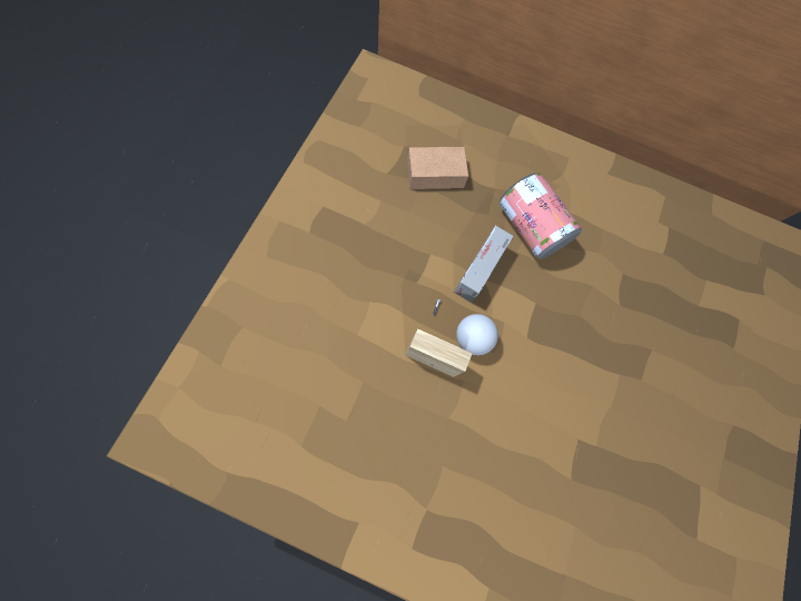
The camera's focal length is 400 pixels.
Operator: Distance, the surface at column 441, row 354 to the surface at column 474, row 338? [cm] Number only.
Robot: 5.5
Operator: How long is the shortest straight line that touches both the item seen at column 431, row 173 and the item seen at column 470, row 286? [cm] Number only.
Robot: 9.6
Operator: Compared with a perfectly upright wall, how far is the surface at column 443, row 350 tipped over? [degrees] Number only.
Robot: 90
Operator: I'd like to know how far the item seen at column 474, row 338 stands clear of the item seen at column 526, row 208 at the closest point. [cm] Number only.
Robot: 12.6
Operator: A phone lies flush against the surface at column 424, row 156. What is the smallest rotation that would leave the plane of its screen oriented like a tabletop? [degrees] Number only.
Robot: 0
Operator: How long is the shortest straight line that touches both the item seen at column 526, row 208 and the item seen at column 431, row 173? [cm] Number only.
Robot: 6.0
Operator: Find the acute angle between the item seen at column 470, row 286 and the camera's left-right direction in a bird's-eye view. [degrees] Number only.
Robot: 58
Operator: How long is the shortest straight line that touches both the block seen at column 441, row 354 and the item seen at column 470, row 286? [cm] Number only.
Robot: 8.7
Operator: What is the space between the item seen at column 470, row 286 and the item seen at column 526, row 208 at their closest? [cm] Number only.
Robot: 2.2
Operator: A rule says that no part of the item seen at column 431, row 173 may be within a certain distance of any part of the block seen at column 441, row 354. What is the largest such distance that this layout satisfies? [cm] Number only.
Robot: 24.5
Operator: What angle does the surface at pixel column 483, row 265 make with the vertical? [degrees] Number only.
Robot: 90
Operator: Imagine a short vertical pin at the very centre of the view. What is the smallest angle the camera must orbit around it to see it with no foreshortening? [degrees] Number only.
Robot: 72
